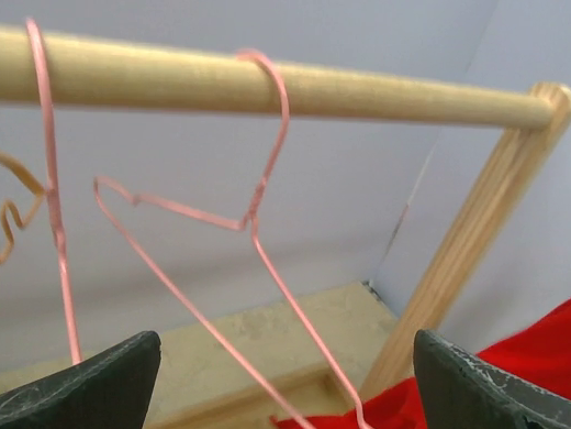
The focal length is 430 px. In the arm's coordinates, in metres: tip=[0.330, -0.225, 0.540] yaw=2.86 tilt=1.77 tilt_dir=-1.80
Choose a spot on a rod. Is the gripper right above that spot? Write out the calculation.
Rod: pixel (112, 74)
Going straight down, the gripper lands: below the image
Error right in the image ~ -0.090 m
Error up in the image ~ 0.088 m
Image right, in the arm's axes = (cos(yaw), sin(yaw)) = (cos(2.86), sin(2.86)) = (-0.961, 0.278)
Image up, in the arm's axes = (-sin(yaw), cos(yaw)) = (-0.278, -0.961)
Move = error right * image right + error up * image up = -0.090 * (-0.961, 0.278) + 0.088 * (-0.278, -0.961) = (0.062, -0.110) m
Goal = tip + move = (0.330, -0.225) + (0.062, -0.110) = (0.392, -0.335) m
Distance to move = sqrt(0.062**2 + (-0.110)**2) = 0.126 m
Lined up (within 0.02 m)? 0.126 >= 0.02, so no
